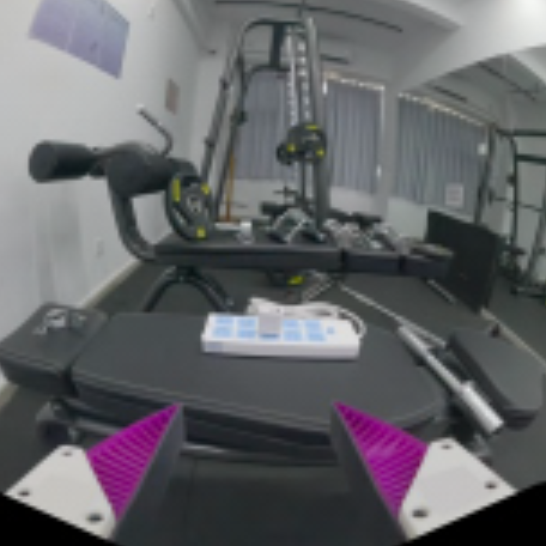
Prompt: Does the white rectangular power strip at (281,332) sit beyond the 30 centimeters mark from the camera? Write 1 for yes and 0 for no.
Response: 1

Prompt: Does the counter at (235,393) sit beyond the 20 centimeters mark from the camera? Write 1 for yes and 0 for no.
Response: 1

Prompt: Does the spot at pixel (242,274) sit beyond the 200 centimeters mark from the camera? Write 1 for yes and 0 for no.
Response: 1

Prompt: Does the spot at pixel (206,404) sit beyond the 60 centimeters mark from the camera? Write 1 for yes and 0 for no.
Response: 0

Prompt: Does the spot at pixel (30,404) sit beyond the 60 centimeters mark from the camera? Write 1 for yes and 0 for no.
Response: 1

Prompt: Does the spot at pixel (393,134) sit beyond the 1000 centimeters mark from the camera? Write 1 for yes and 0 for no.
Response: 0

